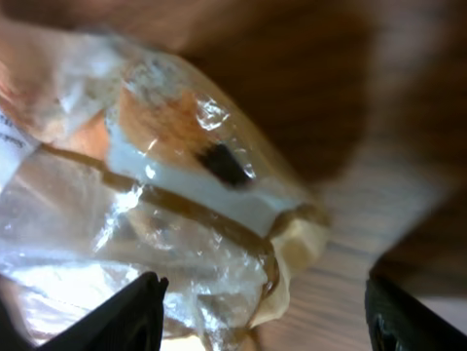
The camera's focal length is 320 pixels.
Say the move that gets the fingers lined up with the packet at pixel <144, 185>. -> 4.6 cm to the left and 2.0 cm up
What's the forward offset of the packet at pixel <144, 185> from the fingertips along the tool axis? -> Around 2.9 cm
